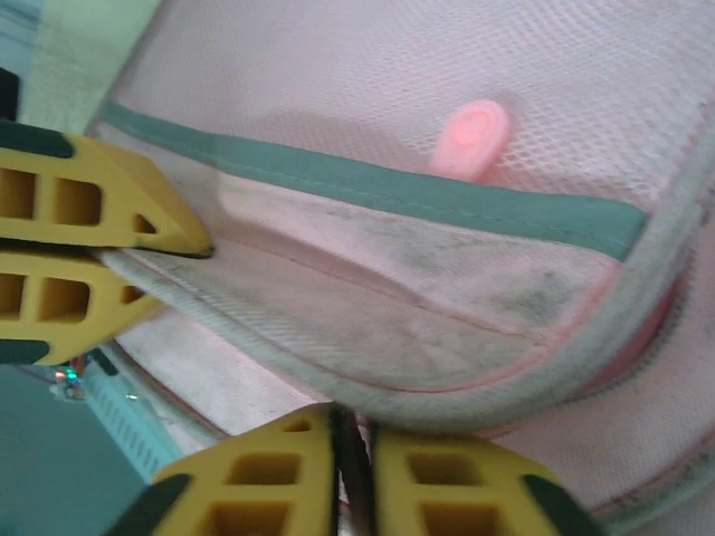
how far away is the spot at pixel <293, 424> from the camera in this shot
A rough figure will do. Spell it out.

eight centimetres

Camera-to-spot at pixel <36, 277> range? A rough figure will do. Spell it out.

ten centimetres

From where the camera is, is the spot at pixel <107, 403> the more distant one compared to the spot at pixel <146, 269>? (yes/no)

yes

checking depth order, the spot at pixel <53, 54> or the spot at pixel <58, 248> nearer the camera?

the spot at pixel <58, 248>

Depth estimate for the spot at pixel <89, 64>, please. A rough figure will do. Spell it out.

forty-four centimetres

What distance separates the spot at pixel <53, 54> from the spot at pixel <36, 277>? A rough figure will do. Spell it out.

fifty-four centimetres

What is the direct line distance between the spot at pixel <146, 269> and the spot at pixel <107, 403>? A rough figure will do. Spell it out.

thirty-five centimetres

